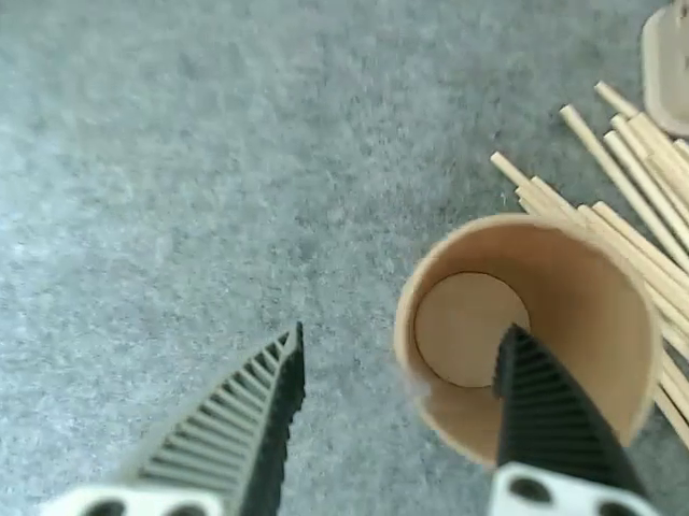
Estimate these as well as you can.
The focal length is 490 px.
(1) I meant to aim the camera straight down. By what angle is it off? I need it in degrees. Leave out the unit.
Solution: 8
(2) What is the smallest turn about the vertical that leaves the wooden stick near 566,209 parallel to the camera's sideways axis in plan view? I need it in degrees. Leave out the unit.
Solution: 50
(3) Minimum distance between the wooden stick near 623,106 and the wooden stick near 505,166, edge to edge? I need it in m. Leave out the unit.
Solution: 0.061
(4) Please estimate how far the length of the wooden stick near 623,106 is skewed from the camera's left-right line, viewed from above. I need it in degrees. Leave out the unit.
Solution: 44
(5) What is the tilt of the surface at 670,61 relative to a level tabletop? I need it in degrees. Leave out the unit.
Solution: 60
